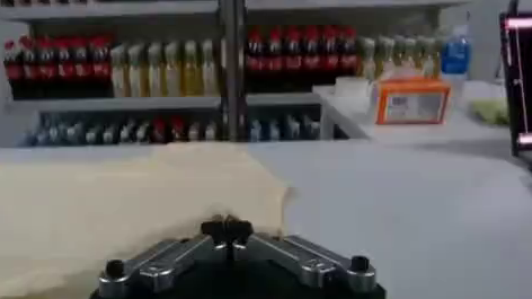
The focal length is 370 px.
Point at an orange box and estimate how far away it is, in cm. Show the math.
Pixel: (410, 96)
Edges: (378, 100), (448, 100)
Size in the image = 448 - 378 = 70 px
Actual size ≈ 14.9 cm
Distance = focal length × actual size / size in the image = 370 × 14.9 / 70 = 78.8 cm
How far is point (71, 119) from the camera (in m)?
1.736
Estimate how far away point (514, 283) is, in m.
0.355
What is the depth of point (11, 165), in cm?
65.2
